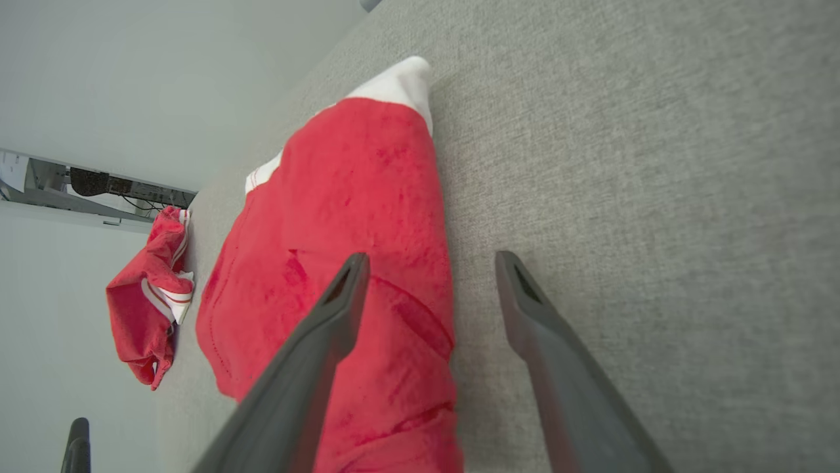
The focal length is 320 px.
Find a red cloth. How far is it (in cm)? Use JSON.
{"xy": [149, 293], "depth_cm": 42.1}
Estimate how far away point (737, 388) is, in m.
0.072
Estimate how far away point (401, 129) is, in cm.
12.5
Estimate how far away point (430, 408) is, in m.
0.100
